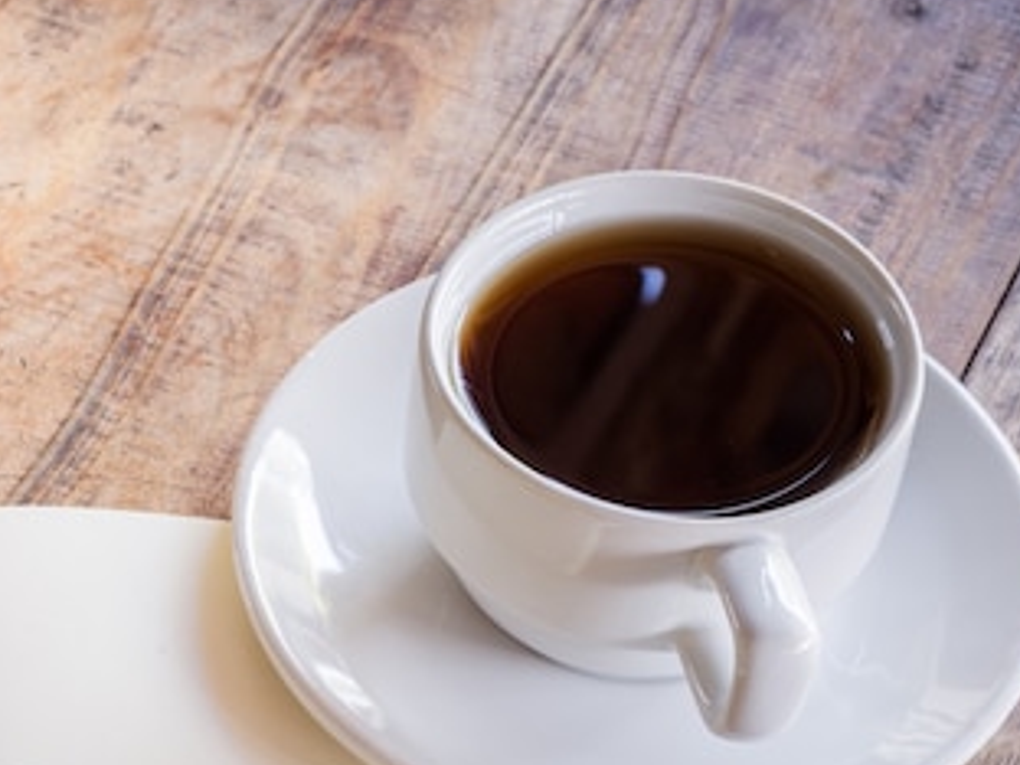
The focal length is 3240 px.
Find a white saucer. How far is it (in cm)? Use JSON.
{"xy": [593, 727], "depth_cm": 61.3}
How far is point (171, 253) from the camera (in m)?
0.70
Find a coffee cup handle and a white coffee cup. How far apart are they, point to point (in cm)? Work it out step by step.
Coffee cup handle: pixel (753, 642), depth ≈ 56.0 cm
White coffee cup: pixel (642, 550), depth ≈ 57.2 cm
Gap in the image plane ≈ 2.4 cm
Depth gap = 57.2 − 56.0 = 1.2 cm
Distance = √(gap in the image plane² + depth gap²) = √(2.4² + 1.2²) = 2.7 cm
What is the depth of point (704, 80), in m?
0.72
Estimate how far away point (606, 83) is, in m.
0.73
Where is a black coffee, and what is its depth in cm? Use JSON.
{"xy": [675, 371], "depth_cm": 60.3}
